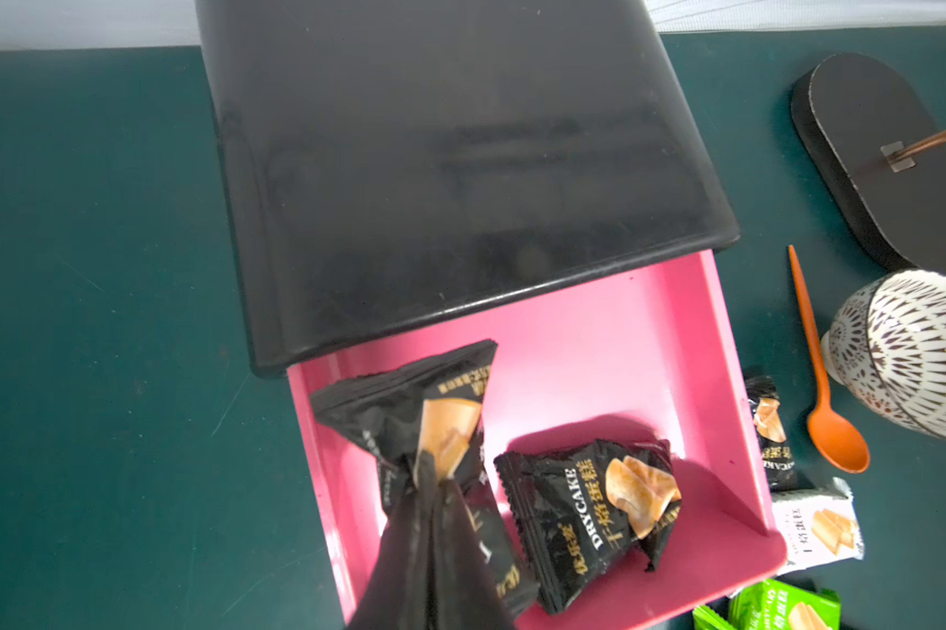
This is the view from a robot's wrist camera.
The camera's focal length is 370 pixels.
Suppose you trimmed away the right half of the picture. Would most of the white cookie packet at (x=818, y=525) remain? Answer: no
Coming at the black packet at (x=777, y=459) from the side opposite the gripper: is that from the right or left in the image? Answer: right
